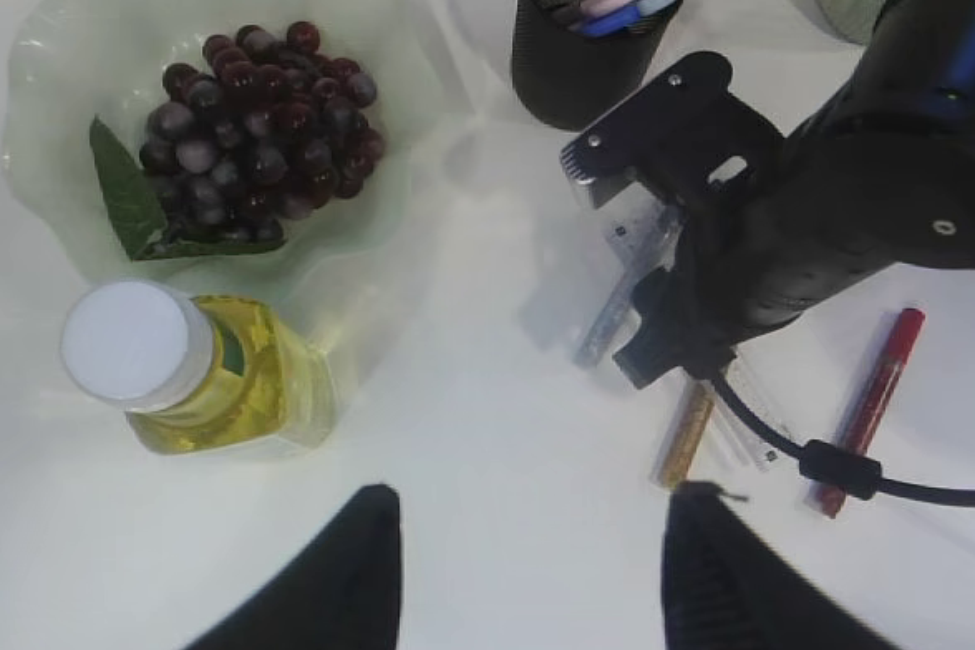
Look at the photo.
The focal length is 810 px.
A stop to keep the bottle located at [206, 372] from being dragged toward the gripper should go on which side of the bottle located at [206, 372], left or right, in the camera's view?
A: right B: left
A
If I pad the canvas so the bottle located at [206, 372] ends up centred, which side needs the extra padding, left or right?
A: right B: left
B
